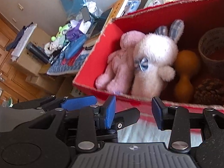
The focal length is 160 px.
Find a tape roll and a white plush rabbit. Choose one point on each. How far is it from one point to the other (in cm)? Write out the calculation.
Tape roll: pixel (218, 49), depth ≈ 30.6 cm
White plush rabbit: pixel (153, 60), depth ≈ 26.1 cm
Gap in the image plane ≈ 14.9 cm
Depth gap = 30.6 - 26.1 = 4.5 cm
Total distance = sqrt(gap in the image plane^2 + depth gap^2) = sqrt(14.9^2 + 4.5^2) = 15.6 cm
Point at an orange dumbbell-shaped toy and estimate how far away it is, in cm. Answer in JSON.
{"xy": [185, 71], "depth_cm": 27.7}
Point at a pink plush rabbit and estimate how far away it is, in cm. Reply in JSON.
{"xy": [121, 60], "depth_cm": 32.5}
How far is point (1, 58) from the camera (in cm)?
181.6
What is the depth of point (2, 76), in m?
1.81
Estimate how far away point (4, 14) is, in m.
1.73
